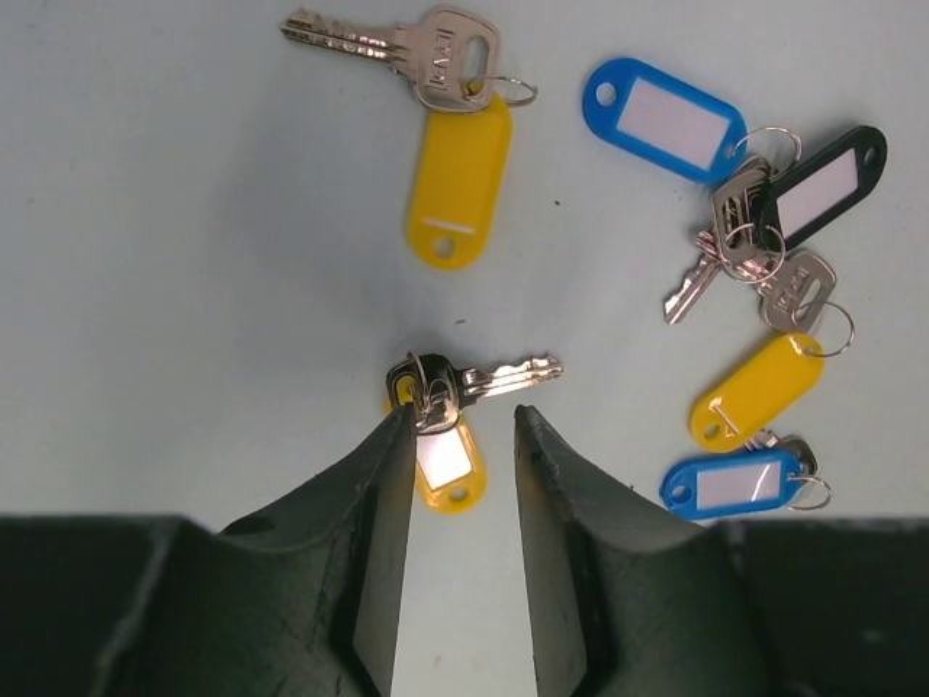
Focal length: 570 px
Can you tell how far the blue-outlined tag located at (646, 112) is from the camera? approximately 15.3 cm
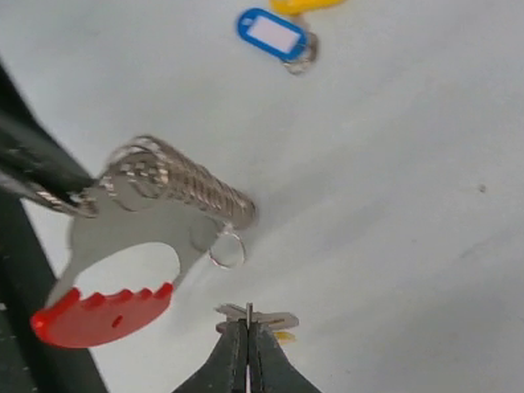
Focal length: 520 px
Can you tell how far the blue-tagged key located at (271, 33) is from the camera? approximately 31.3 cm
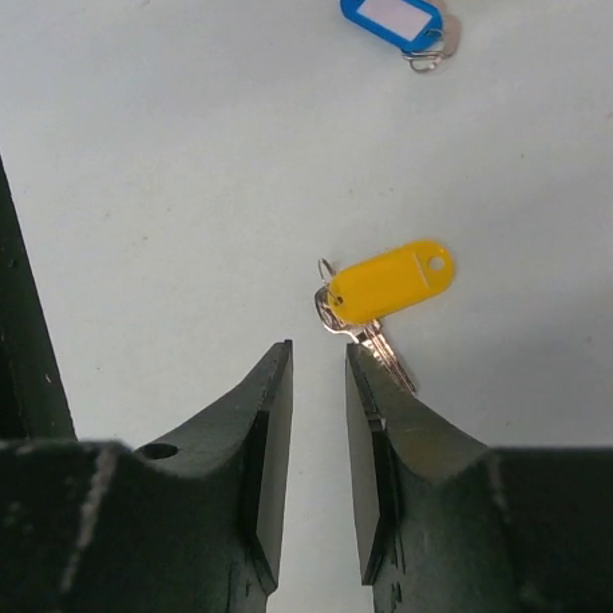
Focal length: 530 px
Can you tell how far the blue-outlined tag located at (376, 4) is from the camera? approximately 21.9 cm
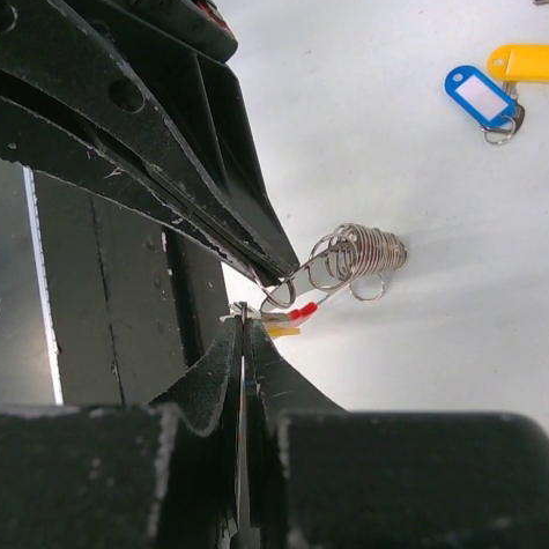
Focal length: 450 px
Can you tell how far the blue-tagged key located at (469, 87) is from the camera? approximately 28.3 cm
